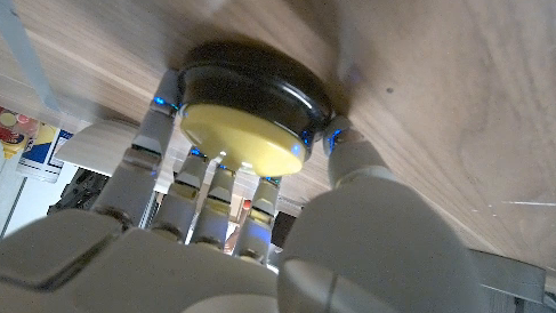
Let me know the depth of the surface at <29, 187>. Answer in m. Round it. roughly 1.74 meters
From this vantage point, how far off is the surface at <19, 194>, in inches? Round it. roughly 67 inches
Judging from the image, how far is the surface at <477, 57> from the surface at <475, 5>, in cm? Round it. roughly 2 centimeters
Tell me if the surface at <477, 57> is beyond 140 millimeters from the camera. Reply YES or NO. NO
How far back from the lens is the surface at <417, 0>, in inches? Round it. roughly 3 inches
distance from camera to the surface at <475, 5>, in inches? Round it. roughly 3 inches
